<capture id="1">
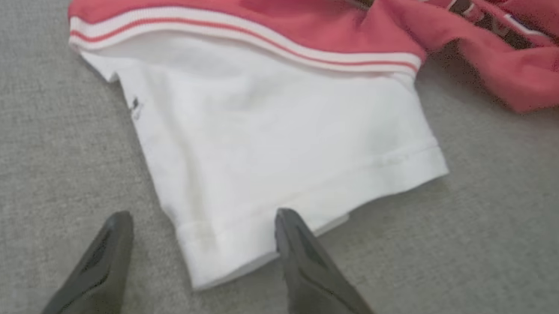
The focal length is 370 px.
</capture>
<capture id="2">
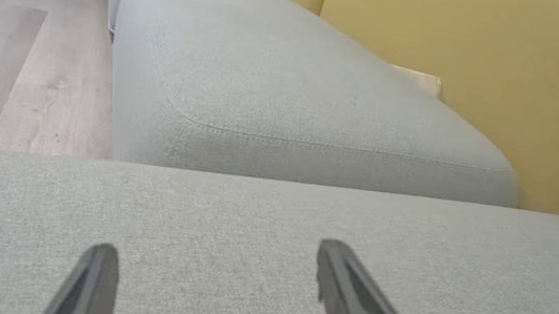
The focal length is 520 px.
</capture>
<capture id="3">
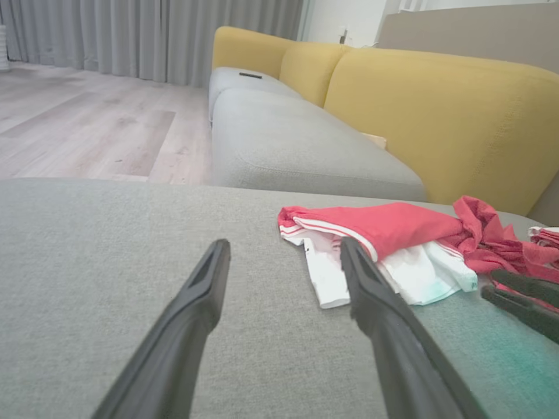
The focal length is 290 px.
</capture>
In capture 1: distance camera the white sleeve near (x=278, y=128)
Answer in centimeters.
14.1

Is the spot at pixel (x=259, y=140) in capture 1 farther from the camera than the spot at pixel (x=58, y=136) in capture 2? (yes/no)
No.

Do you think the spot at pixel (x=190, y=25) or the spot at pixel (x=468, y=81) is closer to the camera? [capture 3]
spot at pixel (x=468, y=81)

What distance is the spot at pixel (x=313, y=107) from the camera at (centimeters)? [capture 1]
15.4

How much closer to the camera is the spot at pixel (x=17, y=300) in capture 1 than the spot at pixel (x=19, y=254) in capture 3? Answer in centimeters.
16.7

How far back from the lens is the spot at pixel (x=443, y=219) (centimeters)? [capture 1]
14.6

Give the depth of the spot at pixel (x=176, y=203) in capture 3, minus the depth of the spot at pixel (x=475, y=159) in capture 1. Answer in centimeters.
19.2

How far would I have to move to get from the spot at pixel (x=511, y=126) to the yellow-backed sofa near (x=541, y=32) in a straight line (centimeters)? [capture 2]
15.1

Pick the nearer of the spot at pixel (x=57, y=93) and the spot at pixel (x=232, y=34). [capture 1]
spot at pixel (x=57, y=93)

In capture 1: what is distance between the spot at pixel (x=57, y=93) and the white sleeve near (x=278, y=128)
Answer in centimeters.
8.4

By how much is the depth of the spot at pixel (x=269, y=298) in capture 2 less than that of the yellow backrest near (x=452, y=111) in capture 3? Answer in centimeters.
51.7

